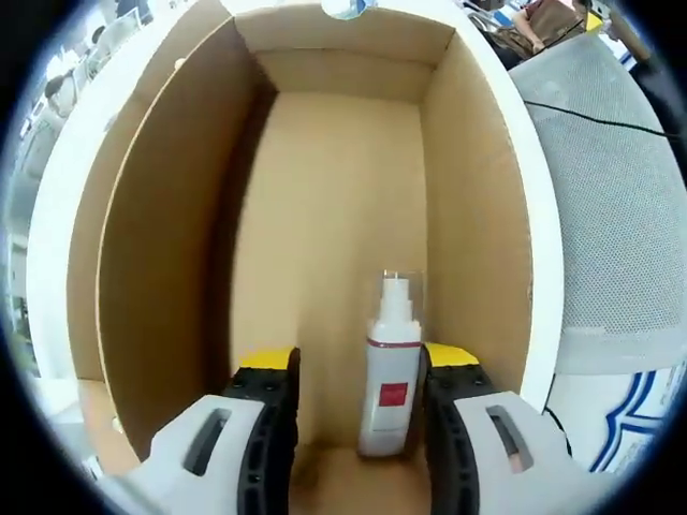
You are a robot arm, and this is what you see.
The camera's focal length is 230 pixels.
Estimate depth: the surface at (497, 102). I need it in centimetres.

~6.7 cm.

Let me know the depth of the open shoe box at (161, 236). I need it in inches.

~3.2 in.

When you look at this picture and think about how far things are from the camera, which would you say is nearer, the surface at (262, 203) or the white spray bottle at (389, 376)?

The white spray bottle at (389, 376).

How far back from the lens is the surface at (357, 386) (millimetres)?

~129 mm.

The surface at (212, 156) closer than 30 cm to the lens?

Yes.

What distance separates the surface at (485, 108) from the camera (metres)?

~0.077 m.

